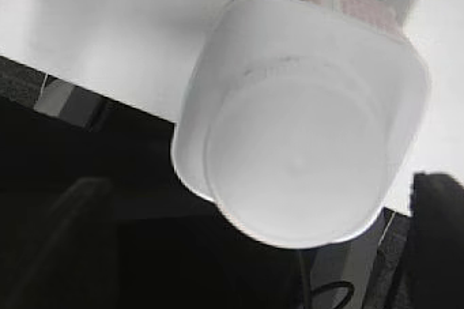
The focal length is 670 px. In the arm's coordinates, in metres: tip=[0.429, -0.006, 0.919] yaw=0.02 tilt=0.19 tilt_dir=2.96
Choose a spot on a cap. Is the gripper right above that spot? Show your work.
Cap: pixel (300, 143)
Where the gripper would land: (280, 167)
Error right in the picture: about 0.003 m
Error up in the picture: about 0.005 m
Picture right, in the arm's axes = (cos(yaw), sin(yaw)) = (cos(0.02), sin(0.02)) = (1.000, 0.020)
Picture up, in the arm's axes = (-sin(yaw), cos(yaw)) = (-0.020, 1.000)
Move = error right * picture right + error up * picture up = 0.003 * (1.000, 0.020) + 0.005 * (-0.020, 1.000) = (0.003, 0.005) m
Target = tip + move = (0.429, -0.006) + (0.003, 0.005) = (0.432, -0.001) m
Distance to move = sqrt(0.003^2 + 0.005^2) = 0.006 m
Lined up (within 0.02 m)? 0.006 < 0.02, so yes
